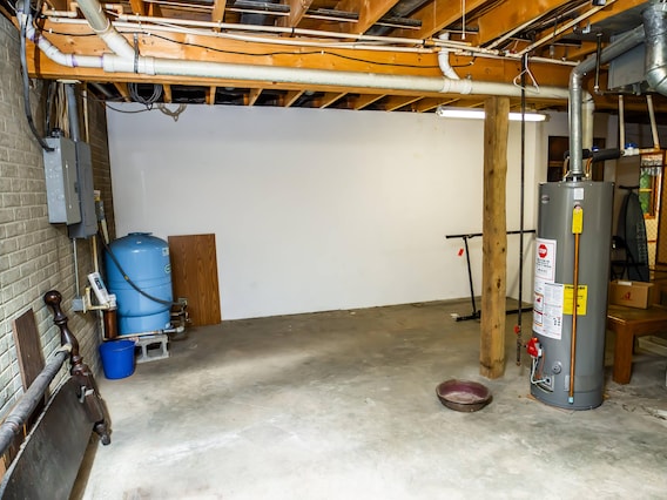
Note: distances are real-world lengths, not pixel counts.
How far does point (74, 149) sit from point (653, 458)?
4045mm

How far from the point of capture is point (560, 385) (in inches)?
116

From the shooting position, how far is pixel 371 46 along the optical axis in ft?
9.54

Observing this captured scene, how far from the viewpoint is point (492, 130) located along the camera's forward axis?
10.7 ft

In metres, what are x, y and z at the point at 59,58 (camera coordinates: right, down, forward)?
(-1.54, -1.08, 2.57)

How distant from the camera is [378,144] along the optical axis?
5609mm

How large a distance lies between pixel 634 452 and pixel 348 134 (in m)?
4.25

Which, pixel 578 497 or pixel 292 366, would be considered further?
pixel 292 366

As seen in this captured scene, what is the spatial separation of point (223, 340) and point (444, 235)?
315cm

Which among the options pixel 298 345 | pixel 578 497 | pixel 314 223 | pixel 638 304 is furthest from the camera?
pixel 314 223

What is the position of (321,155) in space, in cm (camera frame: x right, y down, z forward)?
(-15, -115, 542)

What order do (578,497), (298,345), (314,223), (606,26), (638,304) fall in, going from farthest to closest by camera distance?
(314,223) → (298,345) → (638,304) → (606,26) → (578,497)

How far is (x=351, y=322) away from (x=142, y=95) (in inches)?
130

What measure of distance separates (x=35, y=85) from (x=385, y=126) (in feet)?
12.4

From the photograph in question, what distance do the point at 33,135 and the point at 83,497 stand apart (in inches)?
80.2

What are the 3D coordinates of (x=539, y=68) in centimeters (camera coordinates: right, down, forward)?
(155, -137, 332)

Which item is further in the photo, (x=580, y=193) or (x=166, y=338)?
(x=166, y=338)

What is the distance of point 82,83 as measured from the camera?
3.70 meters

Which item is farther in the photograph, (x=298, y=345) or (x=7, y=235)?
(x=298, y=345)

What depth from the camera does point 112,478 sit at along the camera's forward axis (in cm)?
239

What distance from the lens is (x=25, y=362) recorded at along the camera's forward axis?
7.61 feet

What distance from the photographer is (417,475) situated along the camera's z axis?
233 cm

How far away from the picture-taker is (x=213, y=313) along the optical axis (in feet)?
17.1
